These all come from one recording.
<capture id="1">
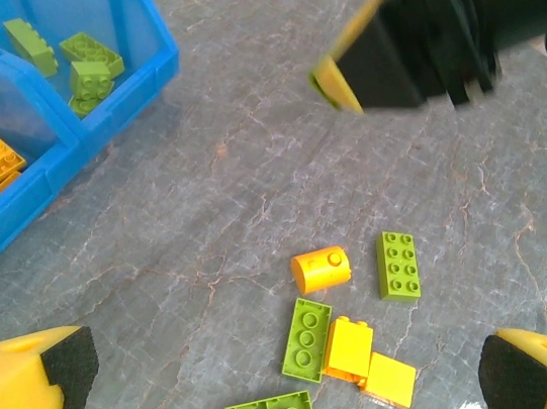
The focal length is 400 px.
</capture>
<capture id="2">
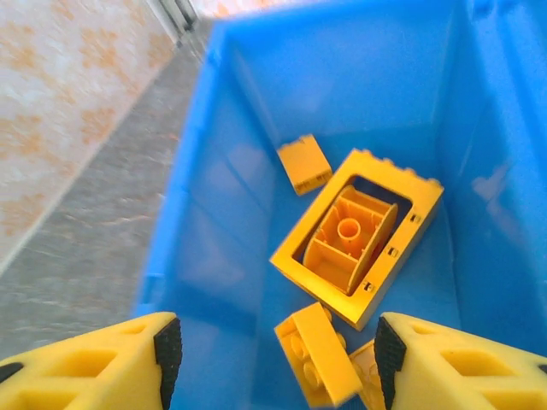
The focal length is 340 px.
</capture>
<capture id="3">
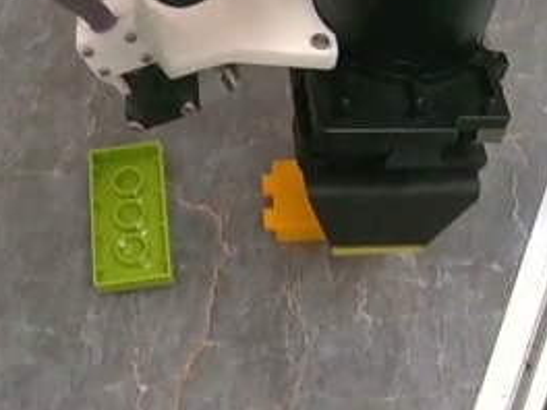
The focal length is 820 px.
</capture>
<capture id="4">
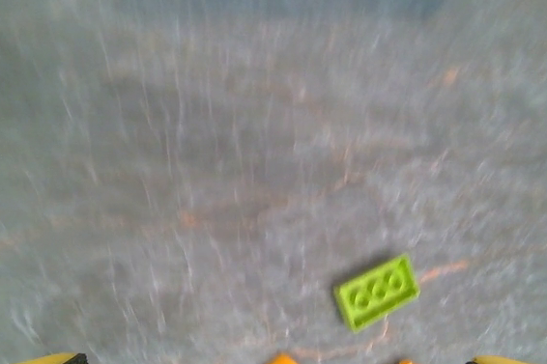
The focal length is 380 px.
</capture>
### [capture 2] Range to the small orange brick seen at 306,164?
~25.6 centimetres

